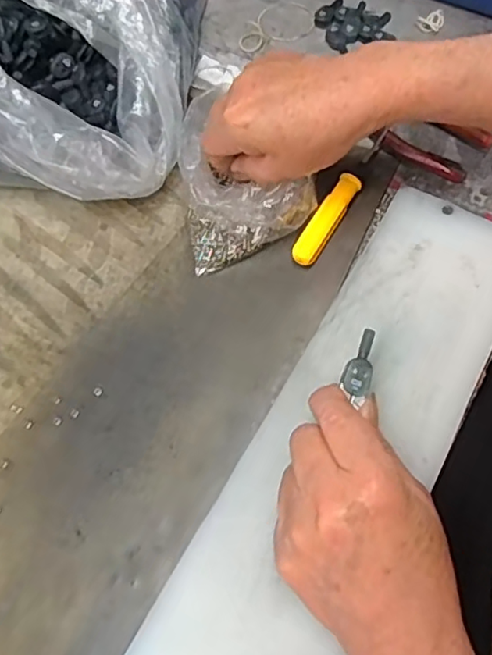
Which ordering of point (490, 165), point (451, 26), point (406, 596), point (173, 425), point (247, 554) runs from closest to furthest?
point (406, 596)
point (247, 554)
point (173, 425)
point (490, 165)
point (451, 26)

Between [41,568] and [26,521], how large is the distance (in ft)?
0.086

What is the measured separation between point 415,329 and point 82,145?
0.753 feet

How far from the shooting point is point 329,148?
1.042 ft

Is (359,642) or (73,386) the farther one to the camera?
(73,386)

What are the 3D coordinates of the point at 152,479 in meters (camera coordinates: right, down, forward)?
(-0.049, 0.081, 0.342)

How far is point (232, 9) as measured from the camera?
47.4 centimetres

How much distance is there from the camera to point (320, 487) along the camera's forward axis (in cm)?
26.8

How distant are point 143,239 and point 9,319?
0.097m

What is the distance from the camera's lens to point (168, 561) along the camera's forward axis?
1.063ft

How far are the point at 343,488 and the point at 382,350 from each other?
10.6cm

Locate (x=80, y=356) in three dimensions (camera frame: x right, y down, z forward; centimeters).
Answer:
(-9.9, 1.6, 37.4)

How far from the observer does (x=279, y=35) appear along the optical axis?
460 millimetres

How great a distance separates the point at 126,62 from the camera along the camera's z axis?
1.255 ft

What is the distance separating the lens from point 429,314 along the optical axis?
0.347 m

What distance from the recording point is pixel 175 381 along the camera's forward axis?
0.362m

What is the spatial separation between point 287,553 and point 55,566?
0.131 metres

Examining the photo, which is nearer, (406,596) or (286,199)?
(406,596)

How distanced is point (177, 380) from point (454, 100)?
0.219 meters

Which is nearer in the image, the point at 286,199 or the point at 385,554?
the point at 385,554

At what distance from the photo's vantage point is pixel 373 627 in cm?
26.1

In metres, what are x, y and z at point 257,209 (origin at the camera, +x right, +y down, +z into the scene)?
(0.007, -0.073, 0.359)

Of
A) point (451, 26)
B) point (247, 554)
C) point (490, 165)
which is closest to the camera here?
point (247, 554)
